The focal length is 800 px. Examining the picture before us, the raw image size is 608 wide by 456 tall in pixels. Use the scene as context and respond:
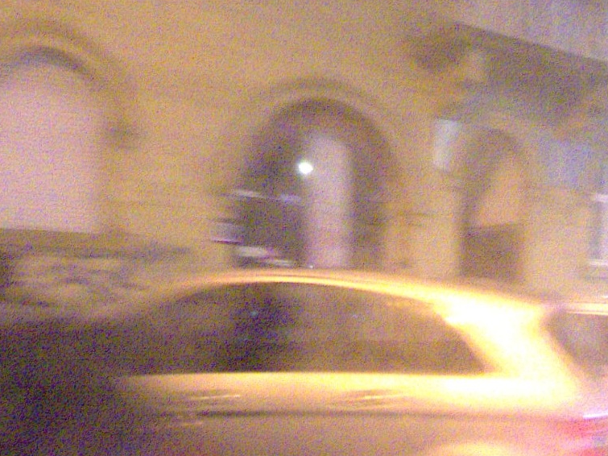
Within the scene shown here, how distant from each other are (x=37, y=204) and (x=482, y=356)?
6.26 m

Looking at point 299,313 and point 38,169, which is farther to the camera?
point 38,169

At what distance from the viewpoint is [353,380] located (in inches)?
147

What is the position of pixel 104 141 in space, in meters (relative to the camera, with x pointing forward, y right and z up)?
(9.08, -2.22, 0.91)

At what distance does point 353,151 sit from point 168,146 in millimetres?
4185

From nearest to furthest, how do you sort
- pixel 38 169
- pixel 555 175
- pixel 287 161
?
pixel 38 169 < pixel 555 175 < pixel 287 161

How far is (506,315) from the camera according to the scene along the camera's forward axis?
369 centimetres

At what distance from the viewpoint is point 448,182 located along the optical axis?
11.3 meters

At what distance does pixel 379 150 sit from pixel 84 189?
13.4 feet

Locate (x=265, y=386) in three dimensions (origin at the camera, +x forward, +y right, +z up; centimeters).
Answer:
(387, -19, -75)

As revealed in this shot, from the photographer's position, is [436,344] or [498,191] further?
[498,191]

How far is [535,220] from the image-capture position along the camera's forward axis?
479 inches

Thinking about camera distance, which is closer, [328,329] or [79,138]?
[328,329]

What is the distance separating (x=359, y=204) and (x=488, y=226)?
2121 millimetres

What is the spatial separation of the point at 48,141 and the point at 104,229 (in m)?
1.05

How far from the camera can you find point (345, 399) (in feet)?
12.2

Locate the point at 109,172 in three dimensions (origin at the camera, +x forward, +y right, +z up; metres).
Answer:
(9.06, -2.17, 0.57)

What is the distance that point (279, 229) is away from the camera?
15.6 metres

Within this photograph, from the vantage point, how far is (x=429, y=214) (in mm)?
11103

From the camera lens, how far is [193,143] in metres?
9.37

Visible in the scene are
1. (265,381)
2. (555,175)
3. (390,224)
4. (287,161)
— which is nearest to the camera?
(265,381)

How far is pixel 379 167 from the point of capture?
36.1 ft

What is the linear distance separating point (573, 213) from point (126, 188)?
717 cm
